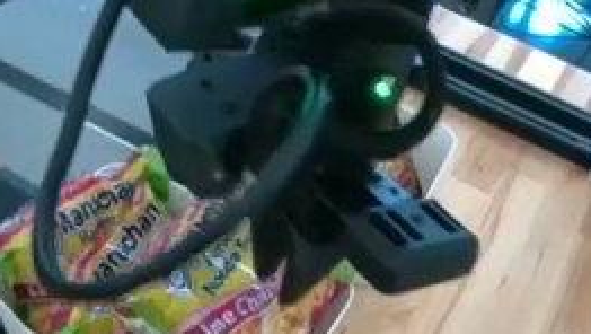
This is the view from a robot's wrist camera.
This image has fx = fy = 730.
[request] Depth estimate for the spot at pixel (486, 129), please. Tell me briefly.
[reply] About 773 millimeters.
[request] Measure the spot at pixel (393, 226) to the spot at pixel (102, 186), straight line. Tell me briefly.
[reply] Around 239 millimeters.
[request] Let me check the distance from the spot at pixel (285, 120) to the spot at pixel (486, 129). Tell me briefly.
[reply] Estimated: 520 millimeters.
